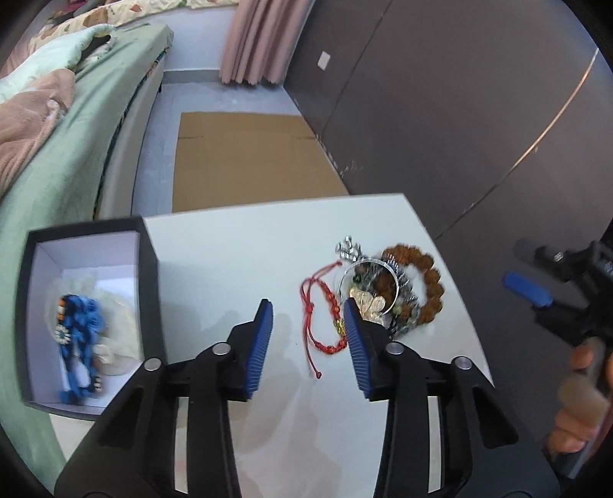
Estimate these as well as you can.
Point (451,289) or point (179,98): which one is farther away from the camera?
point (179,98)

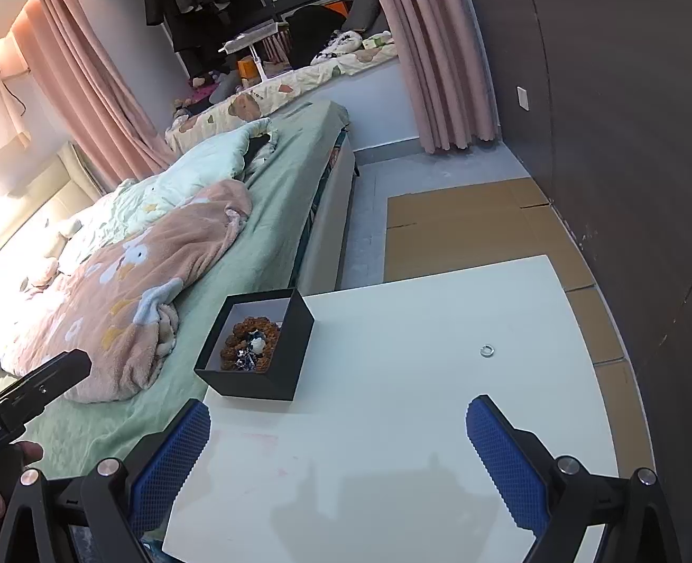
Point (580,260) or point (466,192): which one is farther away from the camera?
point (466,192)

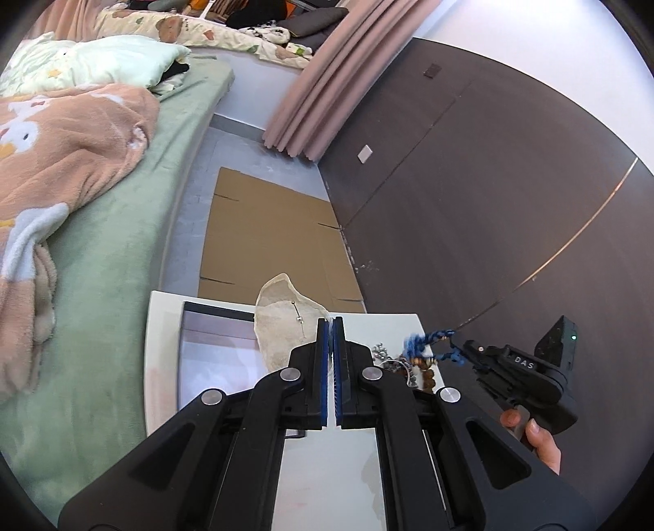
Point (324,196) or point (375,249): which one is farther away from the camera?
point (324,196)

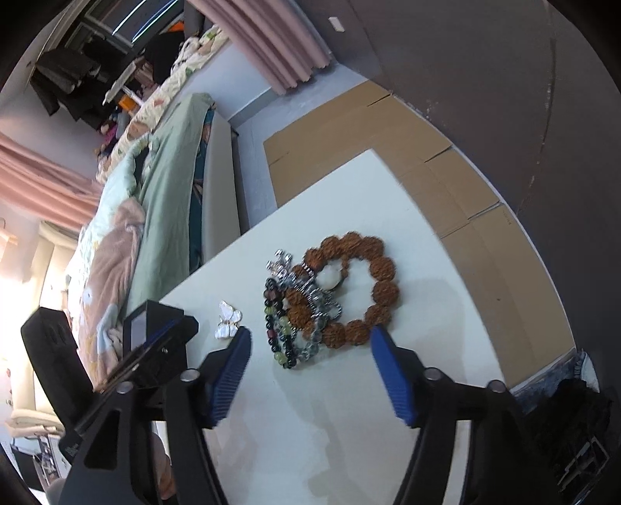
Point (230,72) or point (505,287): which one is farther away from the camera?
point (230,72)

